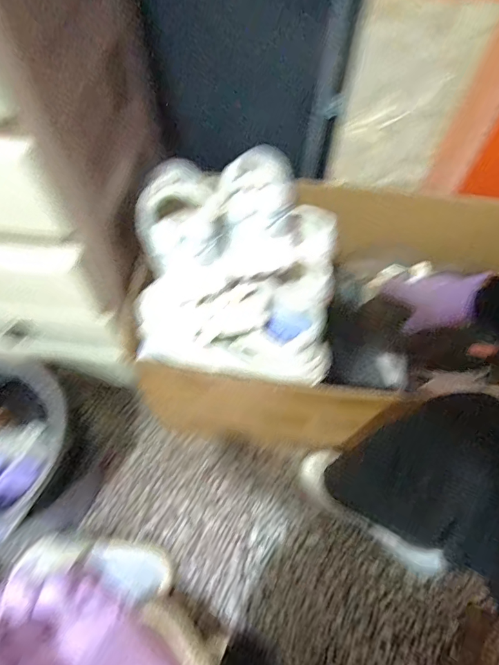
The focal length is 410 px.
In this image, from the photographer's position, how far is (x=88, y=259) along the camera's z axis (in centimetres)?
48.3

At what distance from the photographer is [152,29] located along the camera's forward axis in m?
0.53

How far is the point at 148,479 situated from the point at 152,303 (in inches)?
14.88

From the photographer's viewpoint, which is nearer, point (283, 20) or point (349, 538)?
point (283, 20)

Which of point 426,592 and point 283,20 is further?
point 426,592

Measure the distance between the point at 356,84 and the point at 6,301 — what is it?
0.57 meters

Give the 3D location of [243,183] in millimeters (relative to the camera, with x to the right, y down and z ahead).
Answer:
(-8, -187, 510)

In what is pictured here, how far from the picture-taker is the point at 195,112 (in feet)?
1.95

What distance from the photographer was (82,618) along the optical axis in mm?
219

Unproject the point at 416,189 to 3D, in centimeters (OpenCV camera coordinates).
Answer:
(28.7, -24.6, 69.7)

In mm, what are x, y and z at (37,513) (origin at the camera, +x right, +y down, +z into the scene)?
(-340, 291, 654)

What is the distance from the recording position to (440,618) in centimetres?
64.3

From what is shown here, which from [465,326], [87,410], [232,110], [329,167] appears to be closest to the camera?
[465,326]

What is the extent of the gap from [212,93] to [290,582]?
75.8cm

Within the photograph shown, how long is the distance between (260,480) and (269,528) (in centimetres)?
8.0

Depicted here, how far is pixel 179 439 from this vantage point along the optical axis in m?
0.76

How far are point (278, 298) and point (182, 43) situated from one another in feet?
1.23

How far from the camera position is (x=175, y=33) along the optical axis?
21.27 inches

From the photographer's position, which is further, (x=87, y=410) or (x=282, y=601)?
(x=87, y=410)

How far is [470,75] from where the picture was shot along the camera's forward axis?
544 millimetres

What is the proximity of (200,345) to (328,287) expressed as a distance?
184 millimetres

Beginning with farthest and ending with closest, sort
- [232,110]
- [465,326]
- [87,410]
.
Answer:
[87,410] → [232,110] → [465,326]

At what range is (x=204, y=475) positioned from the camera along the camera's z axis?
73.6cm
